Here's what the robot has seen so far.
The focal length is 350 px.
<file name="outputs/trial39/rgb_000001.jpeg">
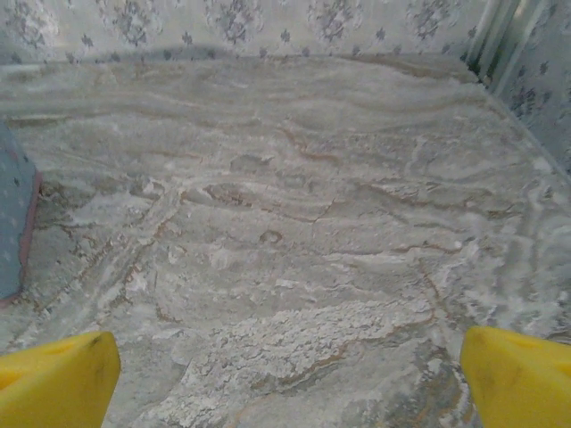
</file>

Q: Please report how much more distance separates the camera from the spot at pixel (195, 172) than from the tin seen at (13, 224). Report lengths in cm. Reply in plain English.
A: The range offset of the spot at pixel (195, 172) beyond the tin seen at (13, 224) is 5.6 centimetres.
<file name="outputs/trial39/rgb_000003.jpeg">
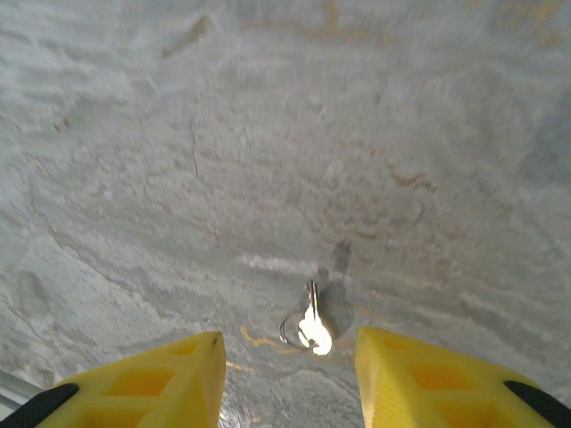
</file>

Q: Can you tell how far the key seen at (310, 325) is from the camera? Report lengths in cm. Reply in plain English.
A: The z-distance from the camera to the key seen at (310, 325) is 12.7 centimetres.
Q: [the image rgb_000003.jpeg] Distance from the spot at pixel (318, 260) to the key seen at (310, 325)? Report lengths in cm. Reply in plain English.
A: As the crow flies, the key seen at (310, 325) to the spot at pixel (318, 260) is 2.6 centimetres.
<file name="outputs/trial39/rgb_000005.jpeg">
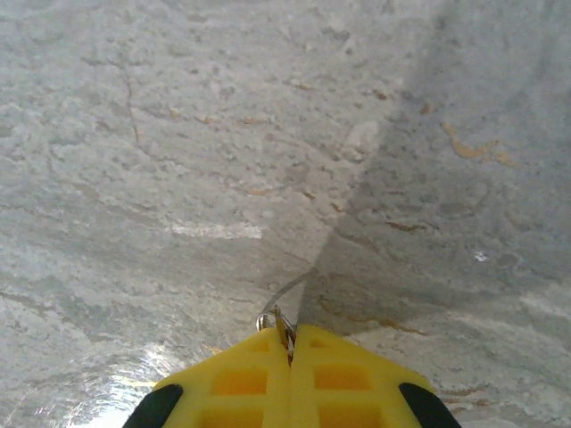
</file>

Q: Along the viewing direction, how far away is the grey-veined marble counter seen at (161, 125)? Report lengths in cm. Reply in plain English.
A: From the lens, the grey-veined marble counter seen at (161, 125) is about 8.3 centimetres away.
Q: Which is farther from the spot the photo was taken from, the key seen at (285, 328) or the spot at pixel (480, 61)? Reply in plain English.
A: For the key seen at (285, 328) versus the spot at pixel (480, 61), the deeper object is the key seen at (285, 328).
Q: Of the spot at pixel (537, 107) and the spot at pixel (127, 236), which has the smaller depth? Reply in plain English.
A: The spot at pixel (537, 107) and the spot at pixel (127, 236) differ in depth, and the closer of them is the spot at pixel (537, 107).
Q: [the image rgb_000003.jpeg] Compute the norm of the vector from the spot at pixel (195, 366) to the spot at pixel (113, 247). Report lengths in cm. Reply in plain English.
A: The distance of the spot at pixel (195, 366) from the spot at pixel (113, 247) is about 11.3 centimetres.
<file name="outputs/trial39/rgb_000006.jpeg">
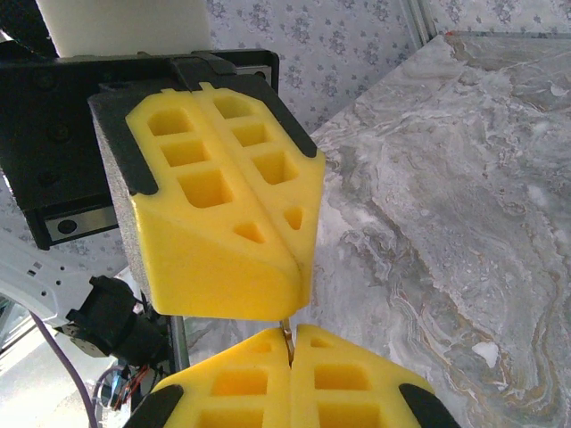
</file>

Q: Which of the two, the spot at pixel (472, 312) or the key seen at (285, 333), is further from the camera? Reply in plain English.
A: Of the spot at pixel (472, 312) and the key seen at (285, 333), the more remote from the camera is the spot at pixel (472, 312).
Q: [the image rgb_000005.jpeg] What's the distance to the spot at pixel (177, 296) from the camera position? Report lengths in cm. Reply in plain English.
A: In camera coordinates, the spot at pixel (177, 296) has a depth of 10.1 centimetres.
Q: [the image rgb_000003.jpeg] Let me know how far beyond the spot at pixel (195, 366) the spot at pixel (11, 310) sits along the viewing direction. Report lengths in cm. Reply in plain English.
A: Subtracting the depth of the spot at pixel (195, 366) from that of the spot at pixel (11, 310) gives 15.1 centimetres.
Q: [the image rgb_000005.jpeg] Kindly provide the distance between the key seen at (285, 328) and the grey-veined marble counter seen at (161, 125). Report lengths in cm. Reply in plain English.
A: Measured point to point, the key seen at (285, 328) and the grey-veined marble counter seen at (161, 125) are 6.0 centimetres apart.
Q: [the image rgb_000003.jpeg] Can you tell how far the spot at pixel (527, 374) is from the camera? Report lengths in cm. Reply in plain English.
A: The spot at pixel (527, 374) lies at roughly 10.0 centimetres from the camera.
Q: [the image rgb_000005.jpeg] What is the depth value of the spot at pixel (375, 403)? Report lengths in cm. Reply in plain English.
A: In camera coordinates, the spot at pixel (375, 403) has a depth of 5.9 centimetres.
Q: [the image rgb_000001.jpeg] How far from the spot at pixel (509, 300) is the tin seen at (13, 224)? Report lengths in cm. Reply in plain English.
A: Measured point to point, the tin seen at (13, 224) and the spot at pixel (509, 300) are 30.7 centimetres apart.
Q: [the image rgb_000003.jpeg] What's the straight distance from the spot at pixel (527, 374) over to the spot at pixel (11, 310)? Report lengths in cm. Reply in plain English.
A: From the spot at pixel (527, 374) to the spot at pixel (11, 310) it is 27.7 centimetres.
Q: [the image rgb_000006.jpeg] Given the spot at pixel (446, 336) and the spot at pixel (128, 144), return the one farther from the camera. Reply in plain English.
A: Of the spot at pixel (446, 336) and the spot at pixel (128, 144), the more distant from the viewpoint is the spot at pixel (446, 336).
